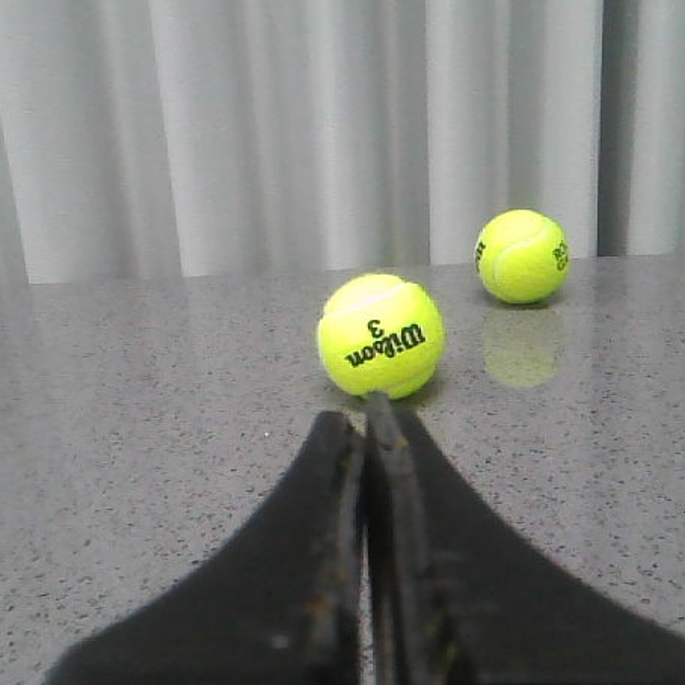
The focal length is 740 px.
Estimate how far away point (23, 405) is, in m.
0.43
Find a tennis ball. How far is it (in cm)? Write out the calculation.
Position in the image: (380, 335)
Edges: (317, 335), (445, 335)
Apparent size = 445 - 317 = 128 px
Actual size: about 6.8 cm
Distance from the camera = focal length * actual size / apparent size = 740 * 6.8 / 128 = 39.3 cm
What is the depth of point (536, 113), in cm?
64.4
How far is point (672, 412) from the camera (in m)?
0.37
